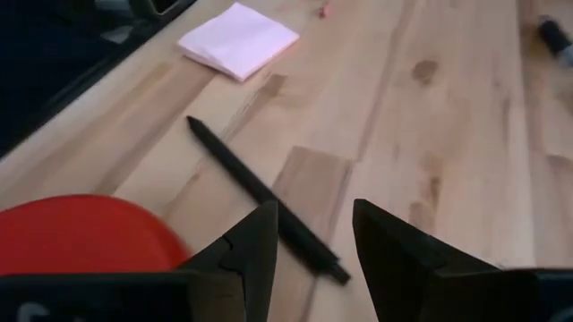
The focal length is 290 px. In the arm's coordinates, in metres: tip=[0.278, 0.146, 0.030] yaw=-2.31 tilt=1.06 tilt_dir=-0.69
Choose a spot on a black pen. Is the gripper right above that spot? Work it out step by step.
Black pen: pixel (309, 249)
Spot straight below the gripper: (321, 249)
Offset right in the image: about -0.006 m
Offset up in the image: about 0.000 m
Image right, in the arm's axes = (cos(yaw), sin(yaw)) = (cos(-2.31), sin(-2.31)) = (-0.674, -0.739)
Image up, in the arm's axes = (-sin(yaw), cos(yaw)) = (0.739, -0.674)
Move = offset right * image right + offset up * image up = -0.006 * (-0.674, -0.739) + 0.000 * (0.739, -0.674) = (0.004, 0.004) m
Goal = tip + move = (0.278, 0.146) + (0.004, 0.004) = (0.282, 0.150) m
Distance to move = sqrt(0.004^2 + 0.004^2) = 0.006 m
Lined up (within 0.02 m)? 0.006 < 0.02, so yes
